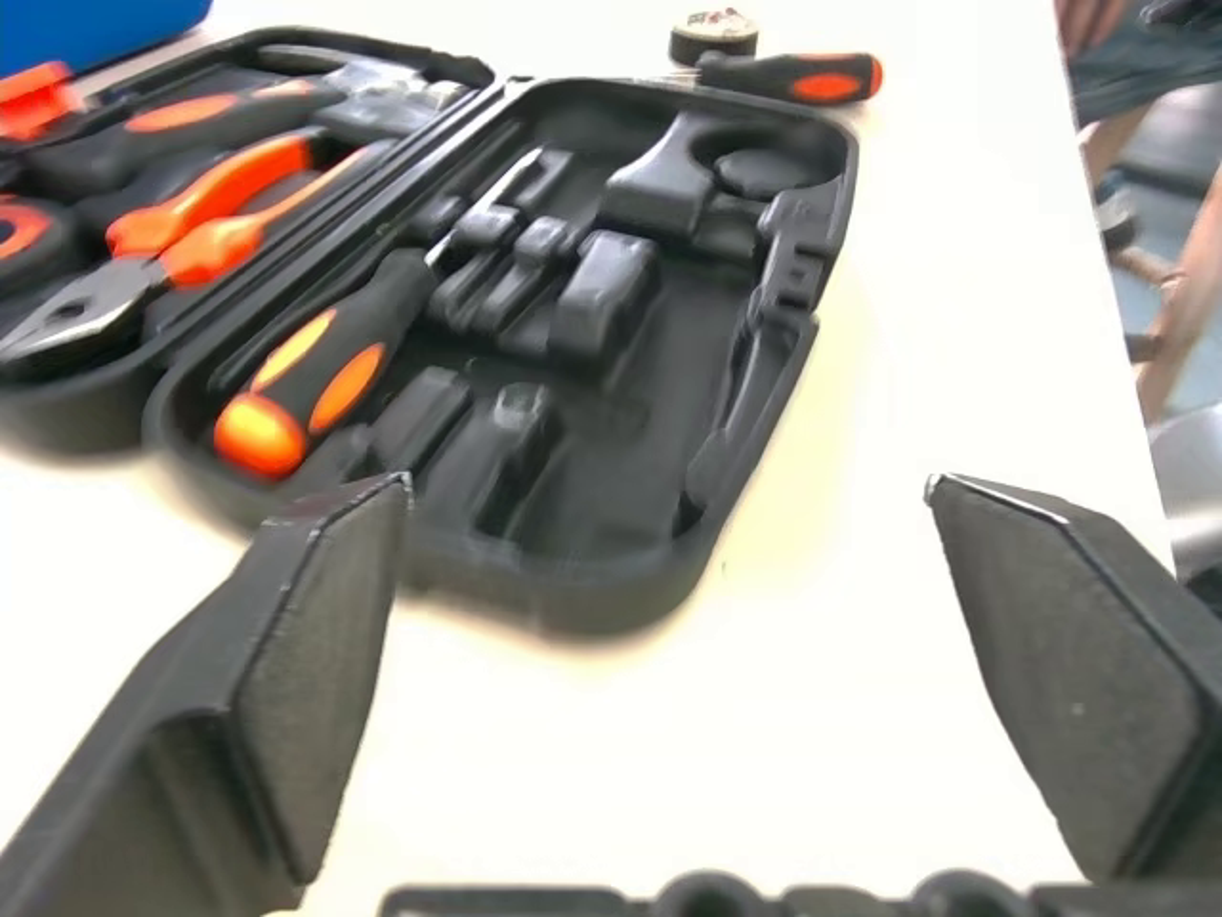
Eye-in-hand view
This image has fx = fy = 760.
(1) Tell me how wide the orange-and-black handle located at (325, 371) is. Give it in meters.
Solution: 0.025
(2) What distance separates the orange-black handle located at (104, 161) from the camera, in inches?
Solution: 10.3
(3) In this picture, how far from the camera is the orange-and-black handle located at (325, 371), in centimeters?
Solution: 19.4
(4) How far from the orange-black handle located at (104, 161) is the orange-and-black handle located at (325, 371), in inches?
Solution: 5.9
